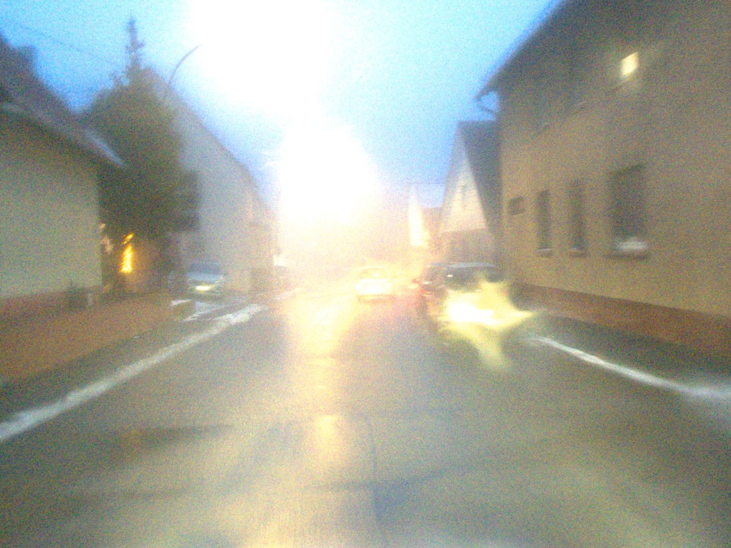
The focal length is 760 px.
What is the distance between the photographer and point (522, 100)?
2129 cm

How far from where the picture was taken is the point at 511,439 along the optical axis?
269 inches

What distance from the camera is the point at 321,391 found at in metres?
9.53

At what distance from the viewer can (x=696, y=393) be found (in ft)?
28.9

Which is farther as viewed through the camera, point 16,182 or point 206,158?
point 206,158

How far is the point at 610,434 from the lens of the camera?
6.90 metres

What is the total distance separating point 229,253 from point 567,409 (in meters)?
35.2

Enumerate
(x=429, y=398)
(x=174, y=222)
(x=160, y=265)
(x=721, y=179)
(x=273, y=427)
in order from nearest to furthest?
(x=273, y=427)
(x=429, y=398)
(x=721, y=179)
(x=174, y=222)
(x=160, y=265)

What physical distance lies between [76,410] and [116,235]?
11.4 metres

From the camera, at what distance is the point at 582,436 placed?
681cm

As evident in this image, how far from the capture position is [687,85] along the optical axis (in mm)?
11439

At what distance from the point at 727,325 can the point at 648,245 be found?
3.07 m

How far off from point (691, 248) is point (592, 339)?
2563mm

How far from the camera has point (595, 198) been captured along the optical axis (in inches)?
620

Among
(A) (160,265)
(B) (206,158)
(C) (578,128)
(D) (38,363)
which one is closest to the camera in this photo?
(D) (38,363)

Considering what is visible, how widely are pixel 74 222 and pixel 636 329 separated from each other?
1127cm

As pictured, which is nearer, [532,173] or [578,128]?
[578,128]

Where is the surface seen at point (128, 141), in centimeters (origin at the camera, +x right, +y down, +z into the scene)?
(-588, -314, 1892)

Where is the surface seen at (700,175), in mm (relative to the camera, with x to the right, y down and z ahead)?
(4988, -1395, 11181)

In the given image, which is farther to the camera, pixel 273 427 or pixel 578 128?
pixel 578 128

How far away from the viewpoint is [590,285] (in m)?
16.1

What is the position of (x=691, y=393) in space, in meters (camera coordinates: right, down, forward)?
(3.81, 1.33, 8.78)

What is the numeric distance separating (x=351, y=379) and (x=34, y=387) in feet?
14.1
